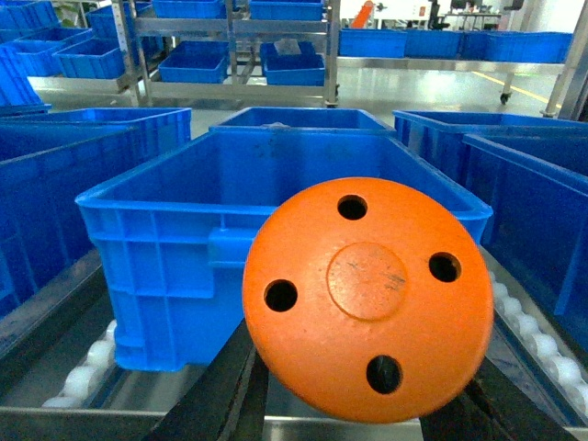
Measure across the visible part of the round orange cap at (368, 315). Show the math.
True span: about 4.4 cm
Opposite edges: (368, 178), (368, 422)
Span in the image = 422 - 178 = 244 px
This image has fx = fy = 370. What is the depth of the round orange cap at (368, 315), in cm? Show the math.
Depth = focal length * true span / span in the image = 370 * 4.4 / 244 = 6.7 cm
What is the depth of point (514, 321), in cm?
42.2
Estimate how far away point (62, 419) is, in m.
0.278
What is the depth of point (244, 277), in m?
0.069
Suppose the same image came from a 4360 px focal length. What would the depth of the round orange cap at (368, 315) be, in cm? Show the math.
Depth = focal length * true span / span in the image = 4360 * 4.4 / 244 = 78.6 cm
